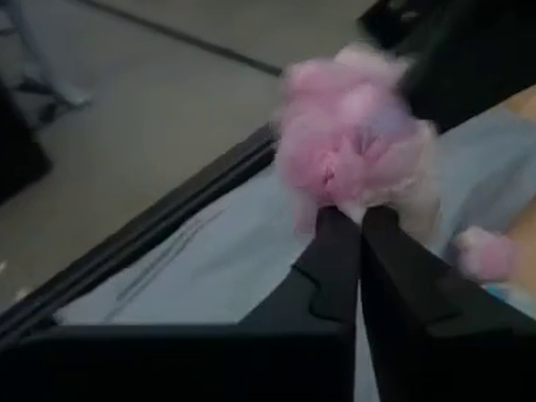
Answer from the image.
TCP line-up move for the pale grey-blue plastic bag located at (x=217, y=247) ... 10 centimetres left, 15 centimetres down
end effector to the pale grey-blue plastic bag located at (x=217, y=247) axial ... 24 centimetres
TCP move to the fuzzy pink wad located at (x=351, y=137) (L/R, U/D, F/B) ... 0 centimetres left, 2 centimetres up, 2 centimetres forward
